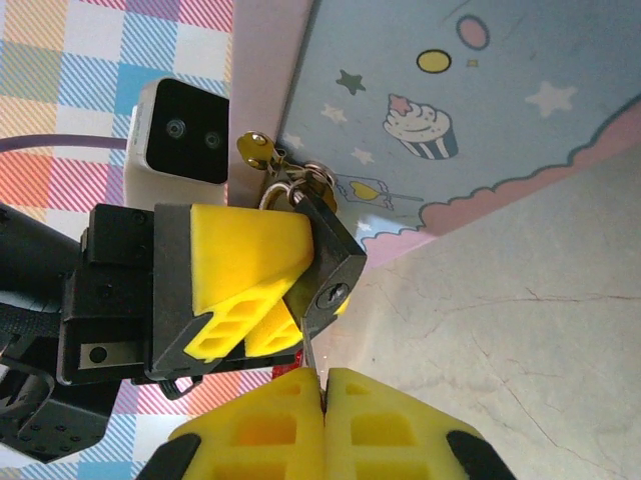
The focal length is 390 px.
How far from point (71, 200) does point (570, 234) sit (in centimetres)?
72.7

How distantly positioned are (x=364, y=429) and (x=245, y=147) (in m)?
0.09

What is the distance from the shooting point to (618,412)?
0.12 meters

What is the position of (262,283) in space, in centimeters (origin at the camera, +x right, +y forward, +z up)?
(-1.5, 11.4, -1.2)

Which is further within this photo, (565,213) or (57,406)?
(57,406)

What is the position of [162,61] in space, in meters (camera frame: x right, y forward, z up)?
(-0.266, 0.678, 0.313)

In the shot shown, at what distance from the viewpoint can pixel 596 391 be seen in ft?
0.41

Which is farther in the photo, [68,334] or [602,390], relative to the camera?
[68,334]

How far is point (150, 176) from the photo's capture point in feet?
0.58

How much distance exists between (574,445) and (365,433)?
101 millimetres

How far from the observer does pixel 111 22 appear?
25.93 inches

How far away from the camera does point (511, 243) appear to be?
0.554 feet

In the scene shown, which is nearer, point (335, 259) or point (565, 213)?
point (335, 259)

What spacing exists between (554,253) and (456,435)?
0.360 ft

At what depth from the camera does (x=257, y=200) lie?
6.02 inches

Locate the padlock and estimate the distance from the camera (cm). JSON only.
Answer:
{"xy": [326, 262], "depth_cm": 11.3}

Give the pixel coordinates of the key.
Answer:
(308, 354)

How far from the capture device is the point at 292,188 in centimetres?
12.7

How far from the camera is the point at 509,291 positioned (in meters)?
0.17
